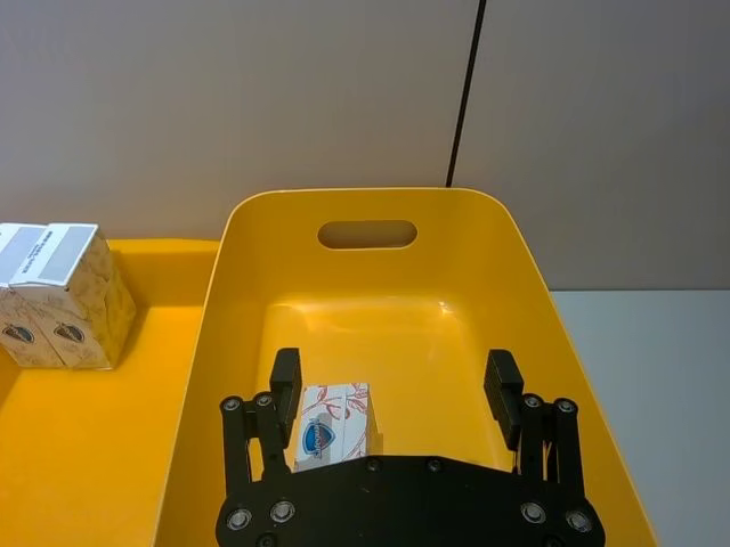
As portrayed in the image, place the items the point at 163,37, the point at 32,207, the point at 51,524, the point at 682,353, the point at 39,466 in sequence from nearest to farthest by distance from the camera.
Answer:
the point at 163,37
the point at 51,524
the point at 39,466
the point at 32,207
the point at 682,353

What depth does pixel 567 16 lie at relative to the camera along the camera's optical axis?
0.256m

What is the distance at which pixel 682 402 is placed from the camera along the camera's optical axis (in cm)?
35.4

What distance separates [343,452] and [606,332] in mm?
293

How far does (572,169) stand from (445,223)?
0.332 ft

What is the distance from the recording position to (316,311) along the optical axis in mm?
401

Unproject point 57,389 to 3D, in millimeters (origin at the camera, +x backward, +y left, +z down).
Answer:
(-338, 236, 88)

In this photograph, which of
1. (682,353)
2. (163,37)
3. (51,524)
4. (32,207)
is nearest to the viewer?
(163,37)

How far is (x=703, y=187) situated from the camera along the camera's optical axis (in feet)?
1.134

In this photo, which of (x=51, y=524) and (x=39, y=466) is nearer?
(x=51, y=524)

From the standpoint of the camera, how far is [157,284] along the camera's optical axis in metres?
0.375

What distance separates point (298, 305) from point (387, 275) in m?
0.084

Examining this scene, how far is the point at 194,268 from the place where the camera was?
0.364 meters

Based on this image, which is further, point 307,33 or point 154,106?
point 154,106

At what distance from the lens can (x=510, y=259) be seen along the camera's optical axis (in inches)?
12.57

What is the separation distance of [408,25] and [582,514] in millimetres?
254

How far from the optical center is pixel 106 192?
1.102 feet

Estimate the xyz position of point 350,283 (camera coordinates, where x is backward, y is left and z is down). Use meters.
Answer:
(-0.399, 0.014, 0.009)

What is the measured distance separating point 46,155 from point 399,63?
25.3cm

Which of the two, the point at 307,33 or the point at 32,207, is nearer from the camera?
the point at 307,33

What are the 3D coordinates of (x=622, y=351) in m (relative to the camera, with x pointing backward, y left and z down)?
(-0.385, -0.221, 0.068)

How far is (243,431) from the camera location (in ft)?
0.453

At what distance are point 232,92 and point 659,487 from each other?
1.298 ft
